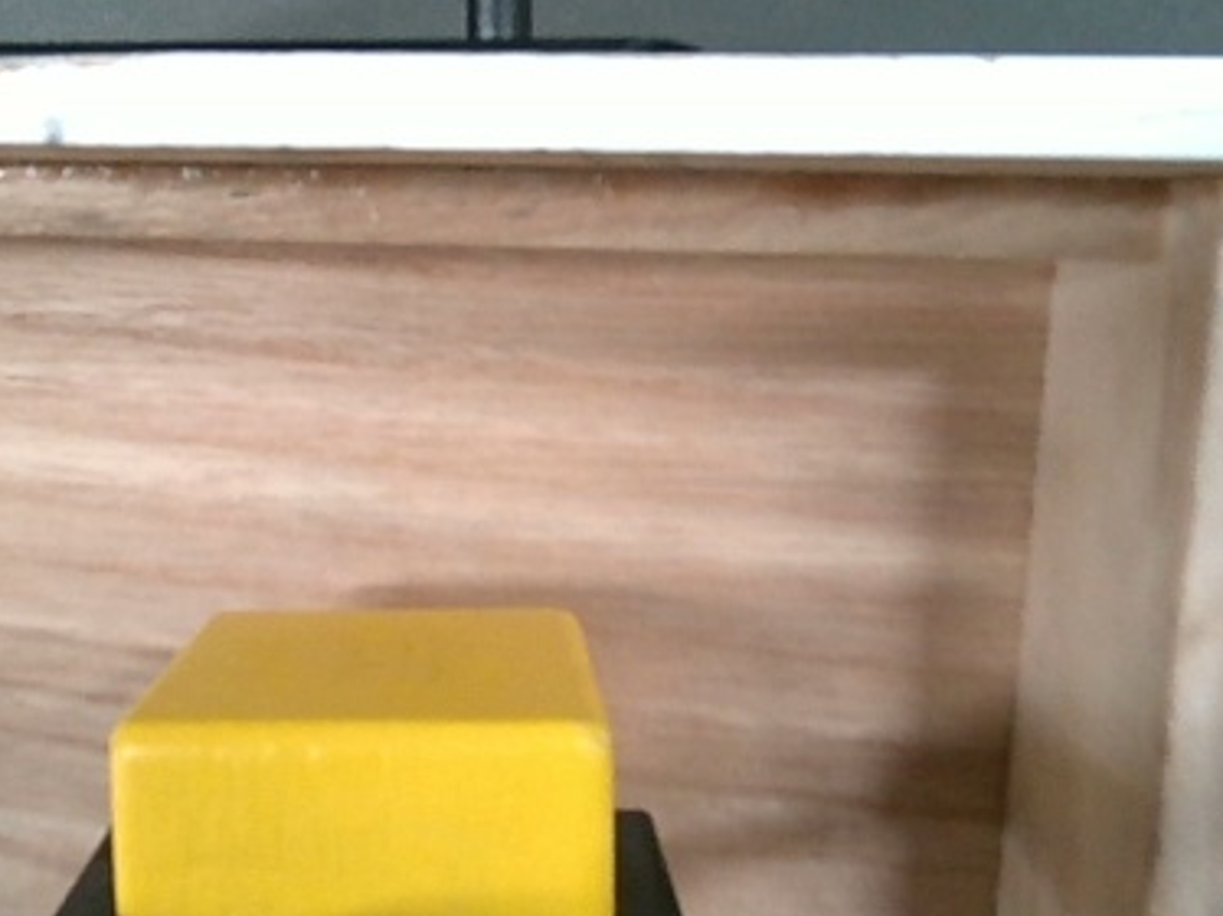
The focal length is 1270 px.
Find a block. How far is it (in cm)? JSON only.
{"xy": [361, 799], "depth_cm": 12.1}
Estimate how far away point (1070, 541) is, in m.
0.173
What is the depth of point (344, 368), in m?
0.201
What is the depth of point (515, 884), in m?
0.121
